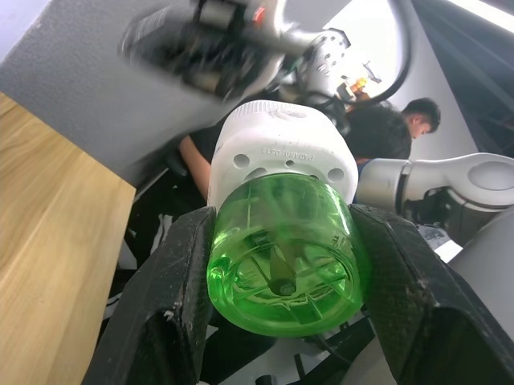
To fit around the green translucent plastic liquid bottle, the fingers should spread 1.6 inches.
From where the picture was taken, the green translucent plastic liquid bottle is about 3.3 inches away.
